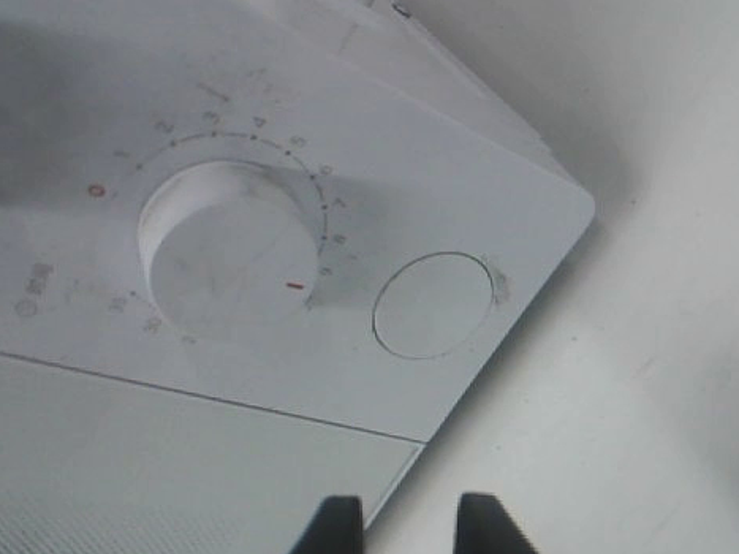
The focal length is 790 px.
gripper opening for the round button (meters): 0.036
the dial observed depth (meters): 0.170
